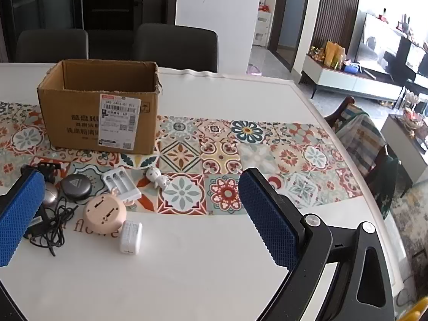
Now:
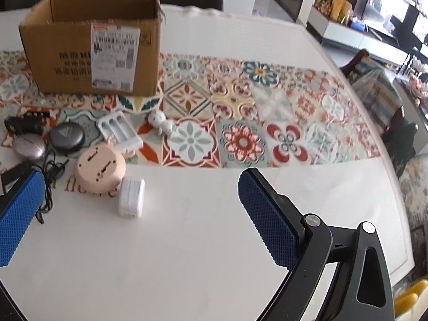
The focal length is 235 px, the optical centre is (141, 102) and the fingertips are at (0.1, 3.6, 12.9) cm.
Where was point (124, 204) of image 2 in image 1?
[124, 242]
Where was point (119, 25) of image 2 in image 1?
[123, 95]
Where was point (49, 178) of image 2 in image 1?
[61, 219]
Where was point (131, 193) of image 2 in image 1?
[131, 233]
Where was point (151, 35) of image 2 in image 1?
[150, 105]
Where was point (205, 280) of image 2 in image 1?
[194, 304]
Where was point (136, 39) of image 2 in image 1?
[137, 108]
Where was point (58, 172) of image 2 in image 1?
[69, 215]
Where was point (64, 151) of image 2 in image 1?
[73, 199]
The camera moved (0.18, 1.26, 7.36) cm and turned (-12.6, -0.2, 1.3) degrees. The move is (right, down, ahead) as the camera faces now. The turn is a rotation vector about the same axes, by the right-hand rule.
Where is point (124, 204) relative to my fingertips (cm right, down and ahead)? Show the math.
Same point in image 1: (124, 242)
Lens distortion: too large to triangulate
Depth ≈ 25.8 cm
Right of the camera ≈ -2.1 cm
Down from the camera ≈ 11.9 cm
From the fingertips = (right, down, depth) - fingertips = (-2.1, 11.9, 25.8) - (0.1, 3.6, 12.9) = (-2.2, 8.3, 12.9) cm
Between the fingers? no
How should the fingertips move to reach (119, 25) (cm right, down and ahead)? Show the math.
Same point in image 1: (123, 95)
Lens distortion: too large to triangulate
Depth ≈ 33.8 cm
Right of the camera ≈ -3.4 cm
Down from the camera ≈ -11.7 cm
From the fingertips = (right, down, depth) - fingertips = (-3.4, -11.7, 33.8) - (0.1, 3.6, 12.9) = (-3.5, -15.3, 20.9) cm
Between the fingers? no
